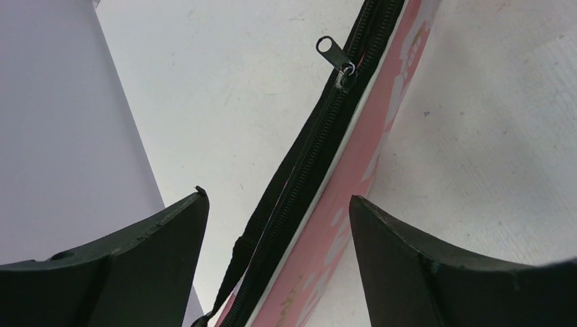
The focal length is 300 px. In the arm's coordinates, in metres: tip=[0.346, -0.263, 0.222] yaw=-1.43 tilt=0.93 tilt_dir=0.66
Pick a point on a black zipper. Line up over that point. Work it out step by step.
Black zipper: pixel (300, 184)
Where the gripper would land: (391, 164)
Gap right in the image: about 0.016 m (as if seen from straight overhead; perspective puts the point's pixel left of the landing spot)
Gap up in the image: about 0.011 m (as if seen from straight overhead; perspective puts the point's pixel below the landing spot)
Image right, in the arm's axes = (cos(yaw), sin(yaw)) = (cos(-1.43), sin(-1.43)) = (0.140, -0.990)
Image up, in the arm's axes = (-sin(yaw), cos(yaw)) = (0.990, 0.140)
Move = gap right * image right + gap up * image up = 0.016 * (0.140, -0.990) + 0.011 * (0.990, 0.140) = (0.013, -0.014) m
Goal = tip + move = (0.346, -0.263) + (0.013, -0.014) = (0.359, -0.277) m
Length of the move = sqrt(0.013^2 + (-0.014)^2) = 0.019 m
Lined up before the move (within 0.02 m)? 0.019 < 0.02, so yes
